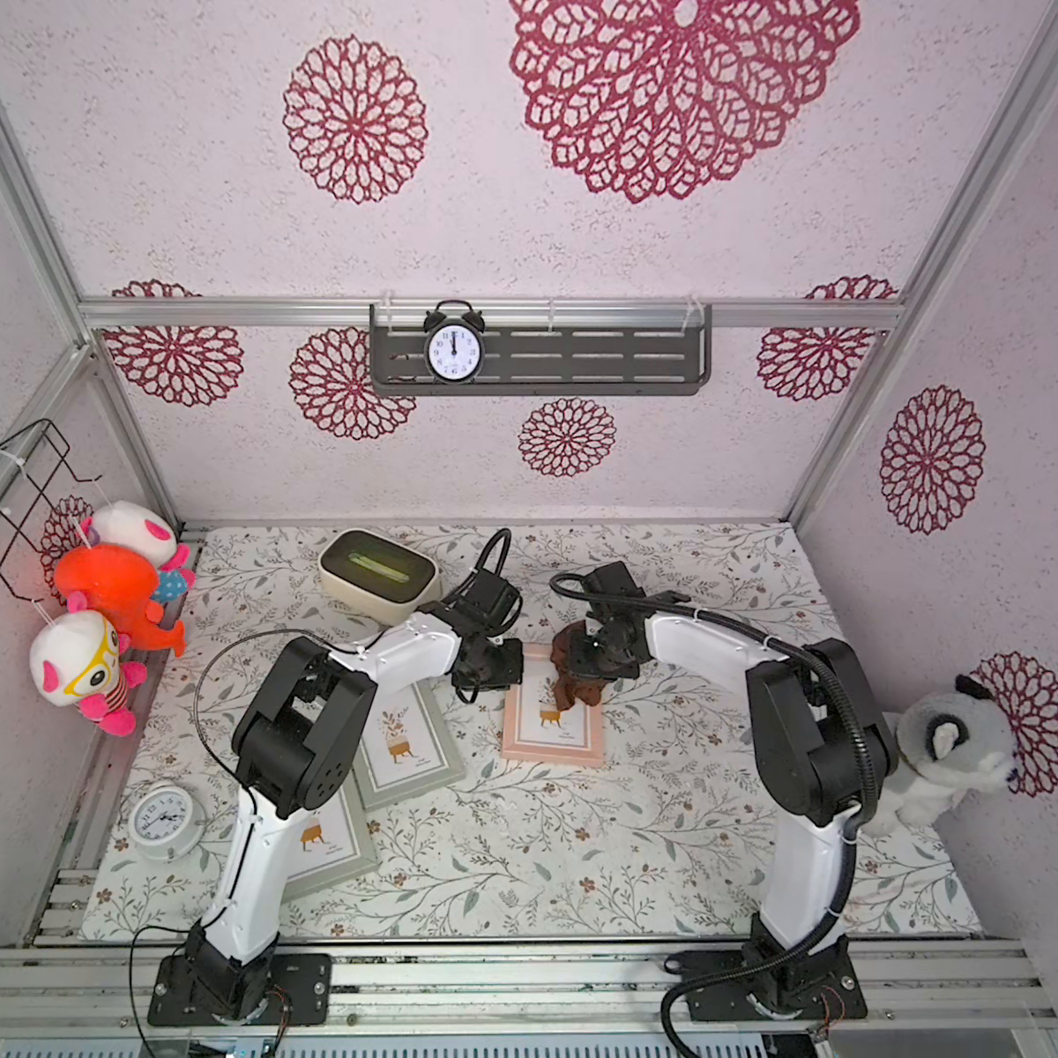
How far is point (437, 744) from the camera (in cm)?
93.9
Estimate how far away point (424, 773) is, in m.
0.914
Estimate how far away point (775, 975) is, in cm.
66.2
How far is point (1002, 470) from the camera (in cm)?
81.9
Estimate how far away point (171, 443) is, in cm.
114.0
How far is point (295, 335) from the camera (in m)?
0.991
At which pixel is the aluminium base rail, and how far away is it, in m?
(961, 987), 0.771 m
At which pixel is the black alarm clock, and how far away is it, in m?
(454, 331), 0.907 m
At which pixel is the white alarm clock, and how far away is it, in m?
(167, 820), 0.847 m
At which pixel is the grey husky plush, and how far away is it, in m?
(962, 742), 0.739 m
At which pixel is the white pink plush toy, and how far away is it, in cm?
(133, 526), 95.8 cm
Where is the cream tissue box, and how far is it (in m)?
(362, 575), 1.079 m
